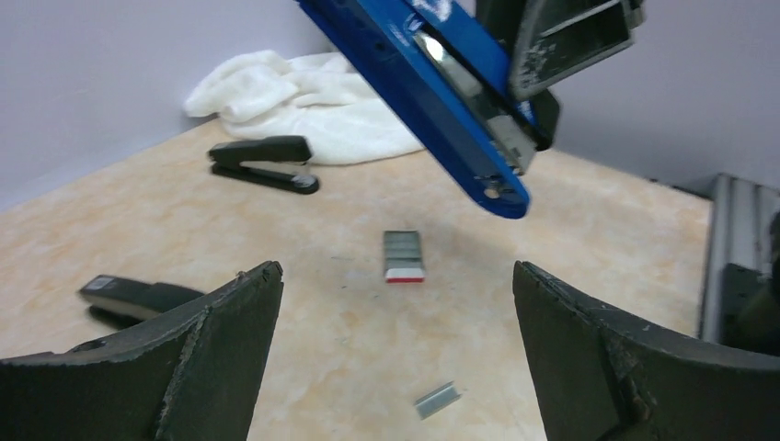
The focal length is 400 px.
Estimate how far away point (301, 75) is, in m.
0.673
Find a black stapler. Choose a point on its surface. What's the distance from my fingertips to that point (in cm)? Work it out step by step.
Where the fingertips would meet: pixel (396, 272), depth: about 14.9 cm
Black stapler: pixel (267, 161), depth: about 49.7 cm
Forward = object depth - fingertip depth = 49.7 - 14.9 = 34.8 cm
Right of the fingertips: about -16.2 cm
Down from the fingertips: about -9.4 cm
Total distance = sqrt(forward^2 + right^2 + down^2) = sqrt(34.8^2 + (-16.2)^2 + (-9.4)^2) = 39.5 cm
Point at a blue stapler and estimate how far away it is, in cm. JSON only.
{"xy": [462, 78], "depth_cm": 18.0}
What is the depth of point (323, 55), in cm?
80.7
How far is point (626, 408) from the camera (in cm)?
7.7
